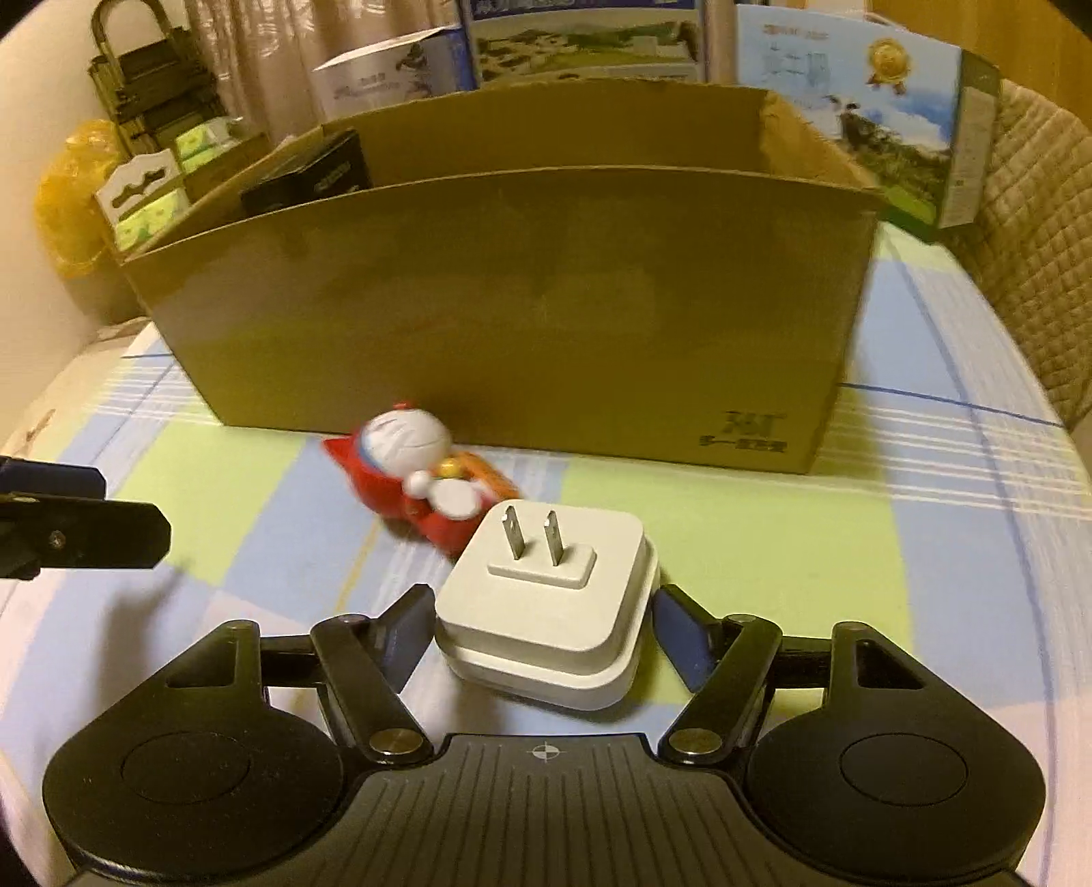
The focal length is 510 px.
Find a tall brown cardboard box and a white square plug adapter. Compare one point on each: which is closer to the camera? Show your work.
Tall brown cardboard box: pixel (506, 308), depth ≈ 16.9 cm
White square plug adapter: pixel (547, 608), depth ≈ 12.3 cm
Comparison: 12.3 < 16.9
Closer to the camera: white square plug adapter
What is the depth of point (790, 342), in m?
0.154
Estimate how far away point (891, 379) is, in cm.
23.5
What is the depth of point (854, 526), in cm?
18.3
